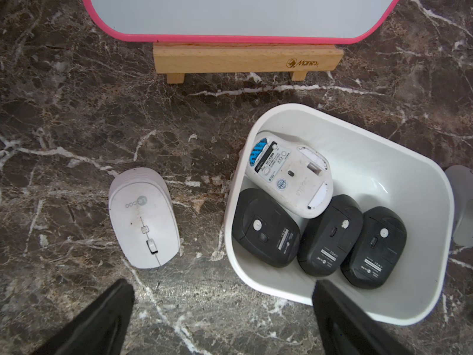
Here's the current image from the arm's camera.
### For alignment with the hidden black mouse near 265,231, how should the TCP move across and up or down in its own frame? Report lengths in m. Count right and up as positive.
0.045, -0.053

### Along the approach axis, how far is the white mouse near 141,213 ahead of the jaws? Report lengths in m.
0.092

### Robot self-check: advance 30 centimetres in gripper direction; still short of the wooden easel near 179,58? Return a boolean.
False

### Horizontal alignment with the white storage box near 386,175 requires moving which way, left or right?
right

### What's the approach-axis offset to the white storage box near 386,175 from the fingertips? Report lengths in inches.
6.8

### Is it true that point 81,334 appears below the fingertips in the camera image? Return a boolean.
True

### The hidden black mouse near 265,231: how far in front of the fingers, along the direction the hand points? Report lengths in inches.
3.9

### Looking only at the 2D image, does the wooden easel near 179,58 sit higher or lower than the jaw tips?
Higher

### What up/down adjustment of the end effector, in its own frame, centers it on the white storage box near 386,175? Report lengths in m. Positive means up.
-0.029

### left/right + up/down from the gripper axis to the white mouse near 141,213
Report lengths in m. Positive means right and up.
-0.078, -0.027

